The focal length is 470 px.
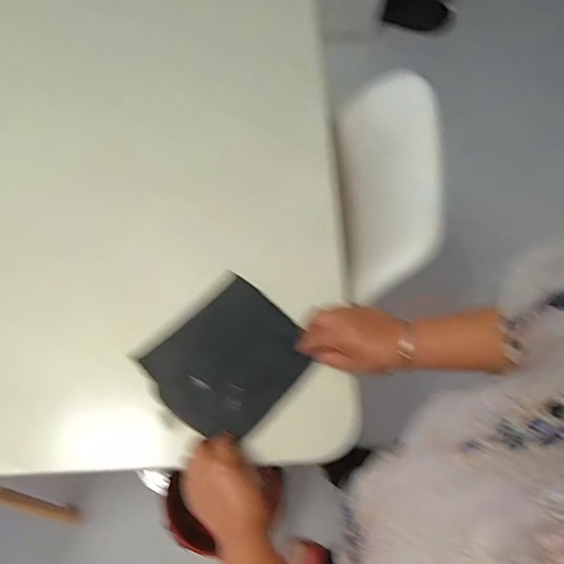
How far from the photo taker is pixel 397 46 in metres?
1.819

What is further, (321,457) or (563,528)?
(321,457)

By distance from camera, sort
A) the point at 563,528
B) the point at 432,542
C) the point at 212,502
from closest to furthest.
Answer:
the point at 563,528 < the point at 432,542 < the point at 212,502

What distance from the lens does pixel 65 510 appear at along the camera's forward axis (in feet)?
3.629

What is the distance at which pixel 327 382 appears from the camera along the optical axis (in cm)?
58.6

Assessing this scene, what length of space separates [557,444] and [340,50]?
1.772m

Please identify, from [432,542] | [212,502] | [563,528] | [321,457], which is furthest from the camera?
[321,457]

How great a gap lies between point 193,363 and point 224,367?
4.0 centimetres

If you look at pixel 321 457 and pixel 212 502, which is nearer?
pixel 212 502

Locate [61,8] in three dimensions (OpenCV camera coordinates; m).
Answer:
(-0.333, -0.395, 0.744)

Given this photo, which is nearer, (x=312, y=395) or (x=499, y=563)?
(x=499, y=563)

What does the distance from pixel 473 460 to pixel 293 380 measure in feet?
1.115

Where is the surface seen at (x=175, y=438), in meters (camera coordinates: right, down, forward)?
(-0.135, 0.199, 0.549)

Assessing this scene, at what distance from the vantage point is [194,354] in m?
0.585

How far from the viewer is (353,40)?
1763 millimetres

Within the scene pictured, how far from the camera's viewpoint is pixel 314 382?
586 millimetres

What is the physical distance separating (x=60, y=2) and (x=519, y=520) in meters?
0.864

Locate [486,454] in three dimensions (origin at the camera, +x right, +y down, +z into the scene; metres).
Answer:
(0.110, 0.096, 0.256)

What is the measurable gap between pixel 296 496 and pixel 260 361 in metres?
0.791

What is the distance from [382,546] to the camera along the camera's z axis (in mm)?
280

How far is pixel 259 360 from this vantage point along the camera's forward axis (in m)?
0.593

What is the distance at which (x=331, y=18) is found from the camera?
1696mm

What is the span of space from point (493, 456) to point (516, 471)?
1.7cm
